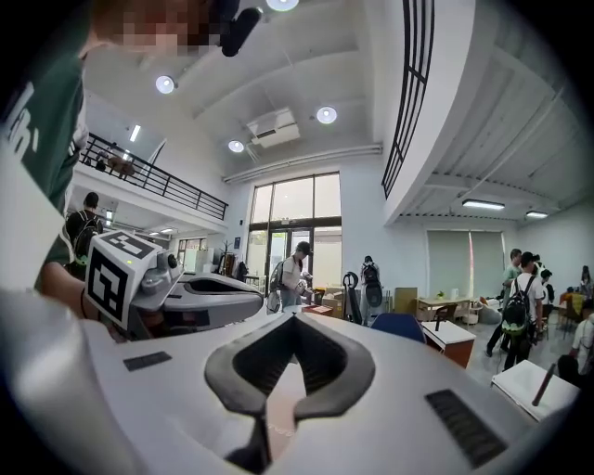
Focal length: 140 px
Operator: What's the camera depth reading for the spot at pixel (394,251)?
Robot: 321 centimeters
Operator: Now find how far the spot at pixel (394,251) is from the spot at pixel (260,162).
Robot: 552 centimeters
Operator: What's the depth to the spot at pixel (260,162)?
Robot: 497 centimeters
